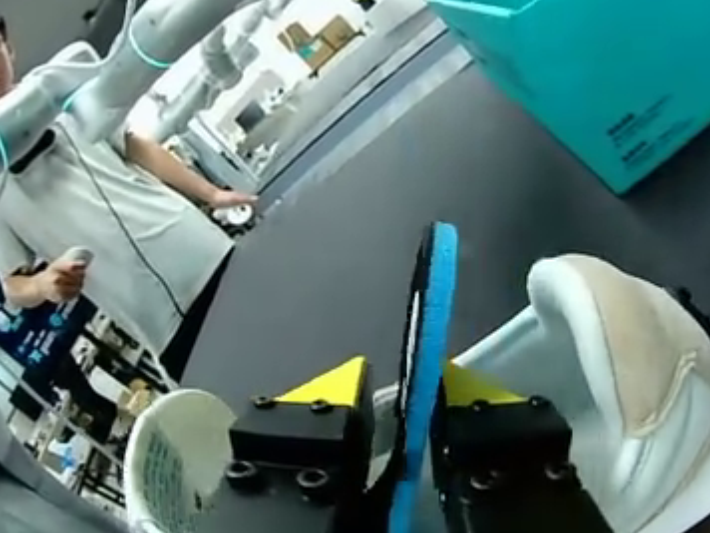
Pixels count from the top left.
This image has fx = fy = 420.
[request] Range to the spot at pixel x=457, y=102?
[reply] 53.6 centimetres, roughly.
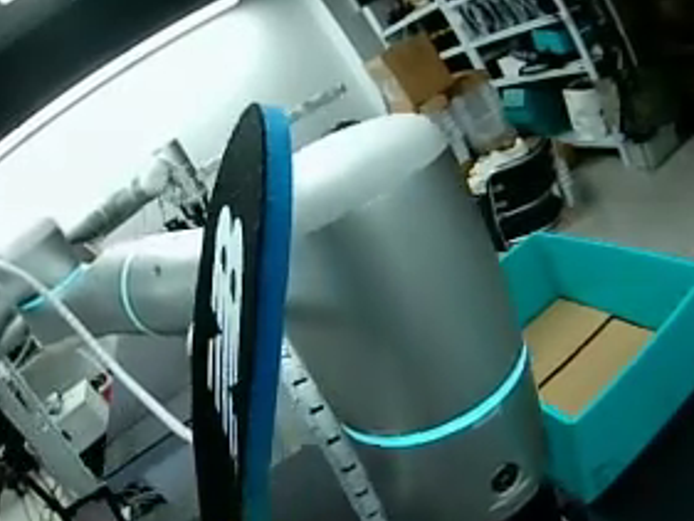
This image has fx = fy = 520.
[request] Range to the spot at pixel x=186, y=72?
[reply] 443.2 centimetres, roughly.
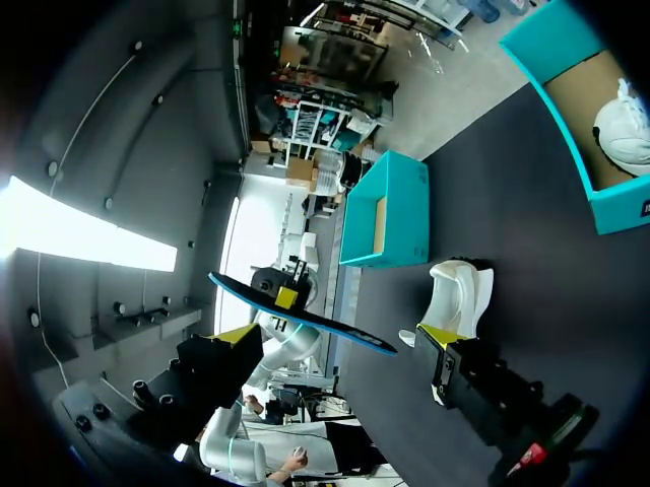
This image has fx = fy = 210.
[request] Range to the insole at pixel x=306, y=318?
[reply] 25.4 centimetres, roughly.
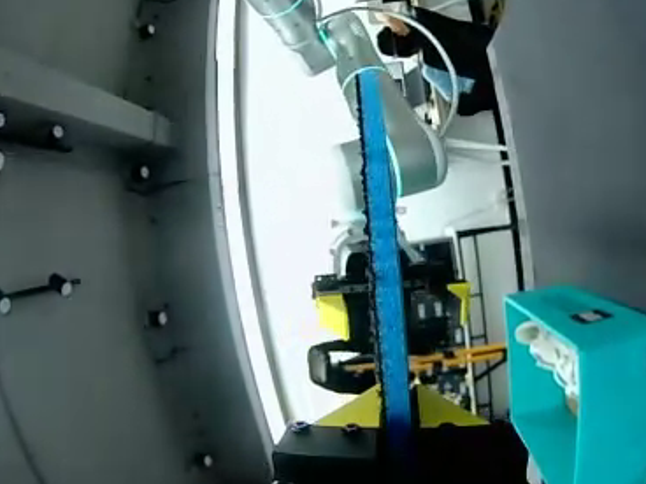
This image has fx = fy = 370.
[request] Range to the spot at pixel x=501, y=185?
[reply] 292.5 centimetres, roughly.
